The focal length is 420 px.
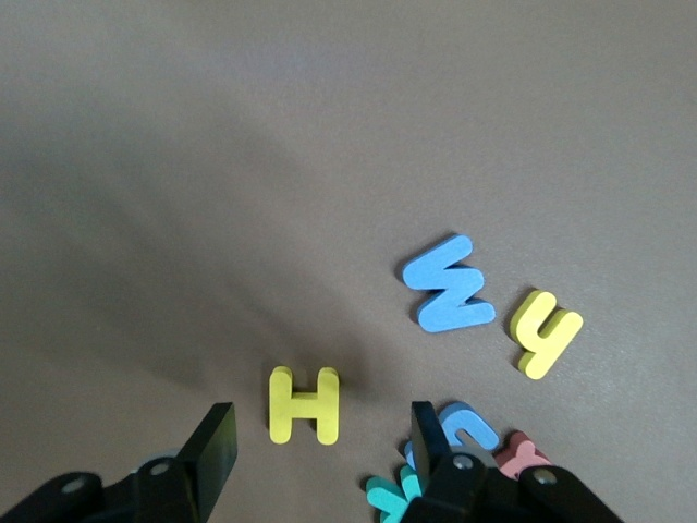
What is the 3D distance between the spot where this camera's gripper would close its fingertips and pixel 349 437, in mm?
32

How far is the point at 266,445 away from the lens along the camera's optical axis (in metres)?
0.189

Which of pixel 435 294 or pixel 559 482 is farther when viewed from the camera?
pixel 435 294

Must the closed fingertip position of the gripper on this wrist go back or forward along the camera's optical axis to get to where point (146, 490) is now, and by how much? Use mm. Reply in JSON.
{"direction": "back", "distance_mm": 63}

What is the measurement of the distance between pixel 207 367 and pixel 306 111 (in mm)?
120

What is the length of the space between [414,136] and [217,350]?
0.127 meters

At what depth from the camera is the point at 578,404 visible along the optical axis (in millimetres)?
187

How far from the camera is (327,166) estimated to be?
0.180 meters

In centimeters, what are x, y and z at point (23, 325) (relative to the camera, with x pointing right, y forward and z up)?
(-14.6, 18.6, -2.8)

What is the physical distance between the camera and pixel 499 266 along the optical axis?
7.19 inches

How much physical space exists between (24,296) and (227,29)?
147mm

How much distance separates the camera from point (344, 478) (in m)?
0.189

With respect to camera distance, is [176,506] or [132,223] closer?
[176,506]

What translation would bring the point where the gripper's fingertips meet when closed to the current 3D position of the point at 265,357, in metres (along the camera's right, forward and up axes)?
(-0.027, 0.022, 0.018)

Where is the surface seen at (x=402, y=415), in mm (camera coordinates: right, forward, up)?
(23, 187, -68)

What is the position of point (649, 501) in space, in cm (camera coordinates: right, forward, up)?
(13.5, 18.9, -10.8)

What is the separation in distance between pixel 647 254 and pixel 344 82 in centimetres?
15.1

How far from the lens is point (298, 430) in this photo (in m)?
0.188

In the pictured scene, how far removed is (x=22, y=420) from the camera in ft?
0.622

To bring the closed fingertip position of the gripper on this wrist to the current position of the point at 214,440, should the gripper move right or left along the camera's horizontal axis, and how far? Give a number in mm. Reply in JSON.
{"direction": "left", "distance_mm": 32}

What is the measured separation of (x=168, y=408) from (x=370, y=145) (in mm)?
147

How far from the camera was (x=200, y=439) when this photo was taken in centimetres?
12.6

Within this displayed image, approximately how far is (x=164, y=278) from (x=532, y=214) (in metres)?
0.162

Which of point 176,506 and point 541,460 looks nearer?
point 176,506

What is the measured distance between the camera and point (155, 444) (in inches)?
7.46
